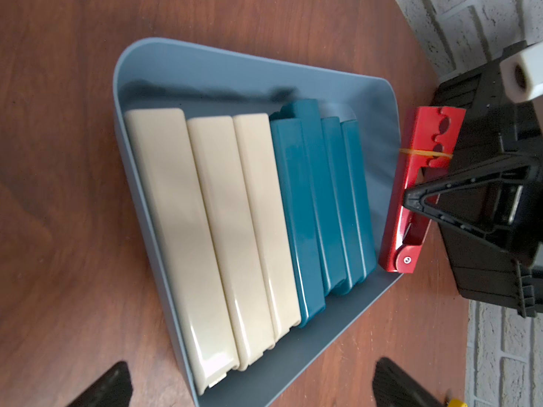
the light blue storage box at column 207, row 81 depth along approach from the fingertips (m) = 0.109
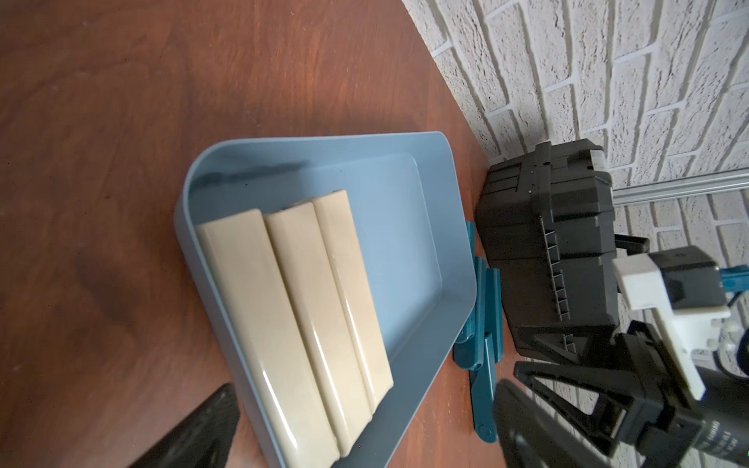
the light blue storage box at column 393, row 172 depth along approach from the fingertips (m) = 0.205
